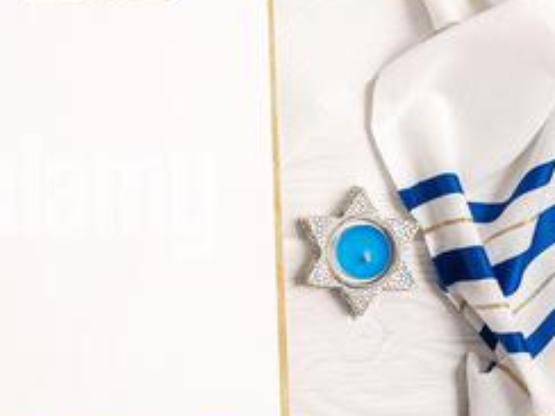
- Estimate the real-world distance between the clipboard at (x=85, y=276) and the silver star of david candle holder at (x=360, y=251). Reply in plain English.
- Estimated: 17.5 centimetres.
- Check whether the distance from the camera to the silver star of david candle holder is below 200 centimetres.
- Yes.
- the depth at the clipboard at (x=85, y=276)? Reply in plain English.
- Depth: 111.0 centimetres.
- Estimate the camera's range to the surface at (x=112, y=298). Reply in plain English.
- About 111.1 centimetres from the camera.
- How far off is the surface at (x=303, y=155) from whoever took this picture? Reply in plain English.
- Looks like 112.5 centimetres.
- distance camera the surface at (x=517, y=185)
Reply in plain English.
- About 110.9 centimetres from the camera.
